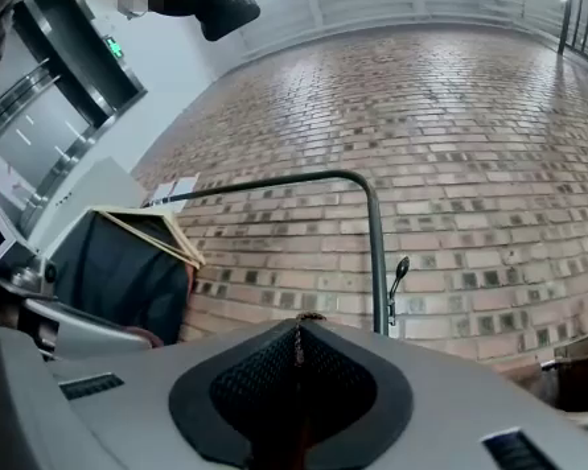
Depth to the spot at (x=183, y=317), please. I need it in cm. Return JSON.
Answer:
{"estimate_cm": 69}
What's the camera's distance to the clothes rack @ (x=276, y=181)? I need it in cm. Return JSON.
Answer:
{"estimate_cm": 57}
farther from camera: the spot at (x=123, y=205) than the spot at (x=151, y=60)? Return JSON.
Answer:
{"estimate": false}
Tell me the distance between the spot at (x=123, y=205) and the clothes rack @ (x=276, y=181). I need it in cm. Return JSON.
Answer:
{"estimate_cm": 127}
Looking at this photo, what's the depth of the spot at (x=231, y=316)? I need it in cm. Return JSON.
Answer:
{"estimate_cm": 63}
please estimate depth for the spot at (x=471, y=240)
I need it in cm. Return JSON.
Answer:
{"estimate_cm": 47}
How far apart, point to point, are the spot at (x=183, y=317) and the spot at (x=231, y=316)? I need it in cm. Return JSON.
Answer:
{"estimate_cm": 23}
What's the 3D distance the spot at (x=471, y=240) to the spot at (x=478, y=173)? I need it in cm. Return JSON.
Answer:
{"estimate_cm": 30}
